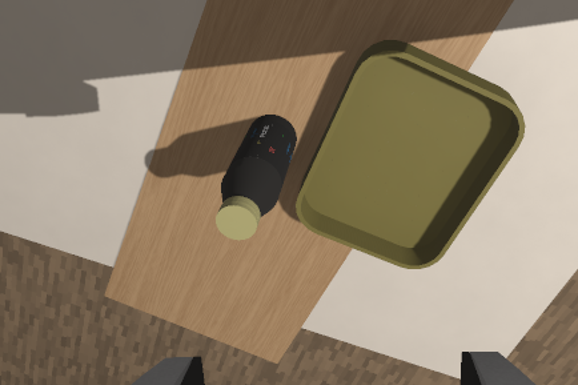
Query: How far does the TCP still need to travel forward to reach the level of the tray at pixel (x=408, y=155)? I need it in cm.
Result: About 38 cm.
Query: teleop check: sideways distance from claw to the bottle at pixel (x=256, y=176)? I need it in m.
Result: Left: 0.07 m.
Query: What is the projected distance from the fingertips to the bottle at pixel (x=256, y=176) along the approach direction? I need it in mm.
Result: About 272 mm.
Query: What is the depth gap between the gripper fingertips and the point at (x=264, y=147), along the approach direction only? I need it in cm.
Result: About 31 cm.
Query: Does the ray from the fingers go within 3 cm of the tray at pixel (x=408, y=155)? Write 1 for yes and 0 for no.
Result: 0
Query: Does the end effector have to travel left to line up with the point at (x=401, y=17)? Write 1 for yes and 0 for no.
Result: 0
